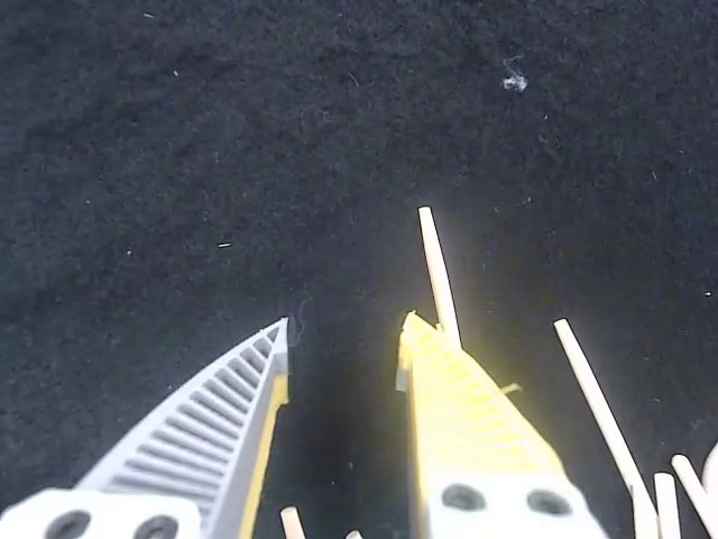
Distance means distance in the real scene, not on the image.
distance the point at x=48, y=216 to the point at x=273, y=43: 3.2 inches
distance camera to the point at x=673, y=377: 7.3 inches
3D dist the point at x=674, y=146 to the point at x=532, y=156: 2.6 inches
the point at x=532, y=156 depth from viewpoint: 7.1 inches
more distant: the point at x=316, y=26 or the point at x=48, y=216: the point at x=316, y=26
